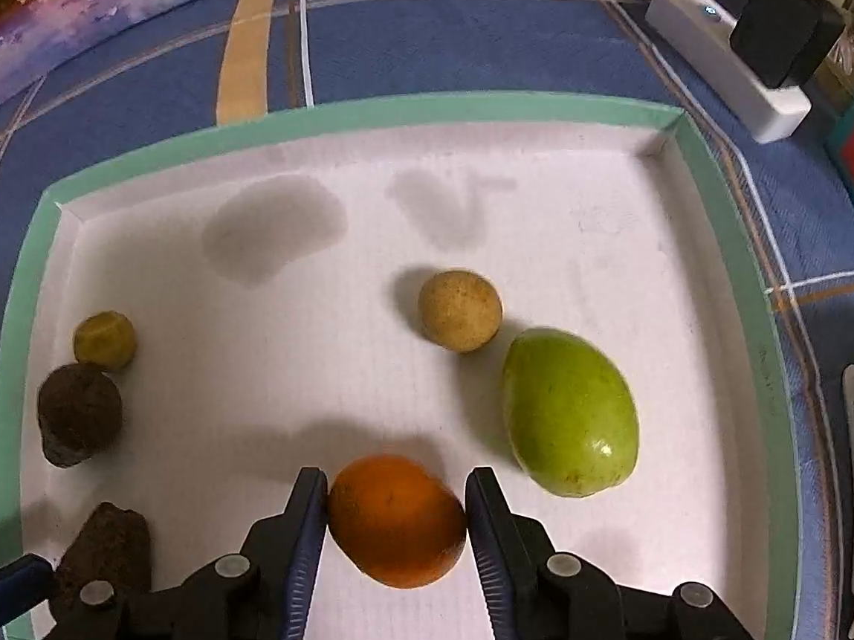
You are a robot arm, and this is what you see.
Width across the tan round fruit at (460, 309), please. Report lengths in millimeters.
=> 26 millimeters
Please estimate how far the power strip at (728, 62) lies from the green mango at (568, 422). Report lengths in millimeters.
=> 233 millimeters
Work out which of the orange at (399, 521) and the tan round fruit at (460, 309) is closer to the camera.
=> The orange
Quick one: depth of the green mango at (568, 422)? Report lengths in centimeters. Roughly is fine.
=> 11 centimeters
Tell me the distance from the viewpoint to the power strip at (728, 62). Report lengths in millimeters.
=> 157 millimeters
